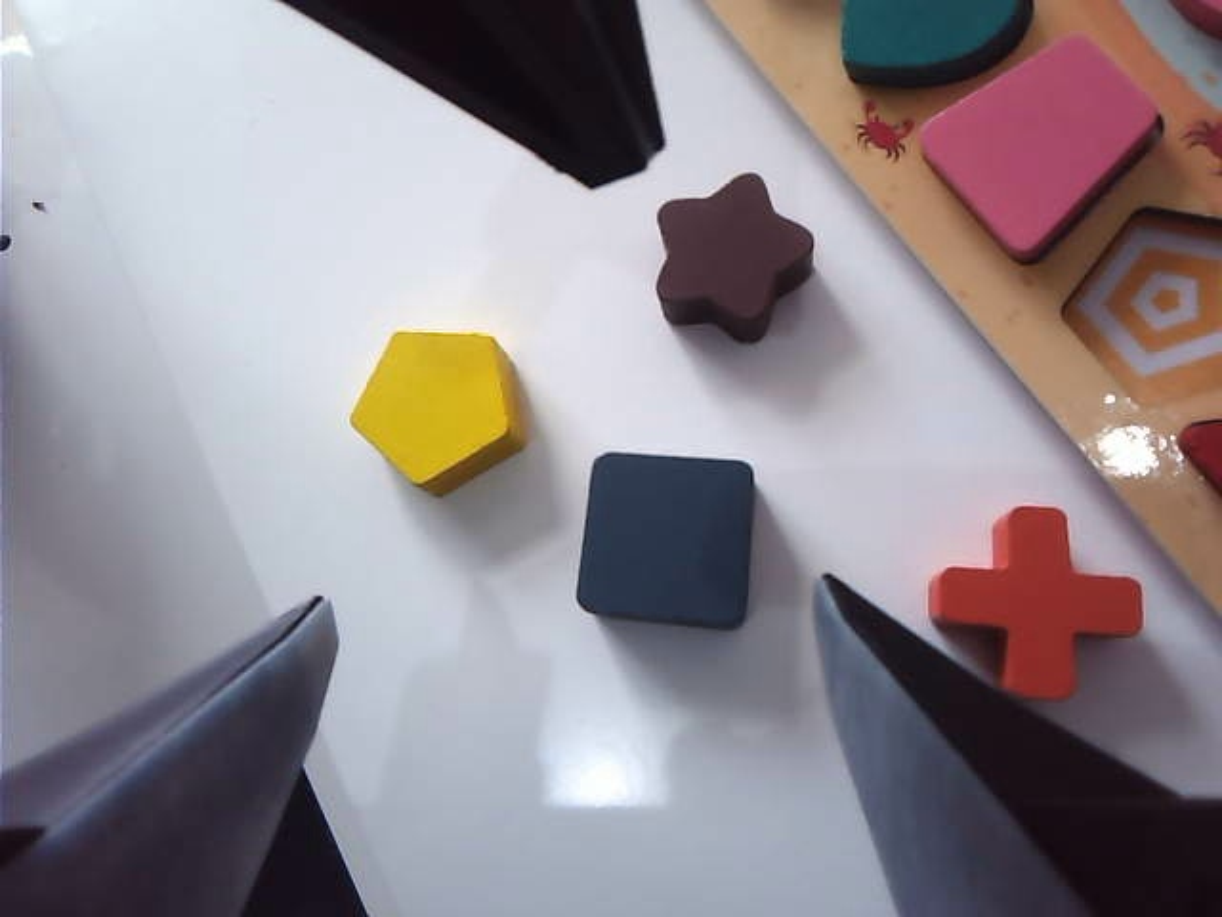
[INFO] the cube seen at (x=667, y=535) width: 33 millimeters
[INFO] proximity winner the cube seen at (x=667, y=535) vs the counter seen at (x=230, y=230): The cube
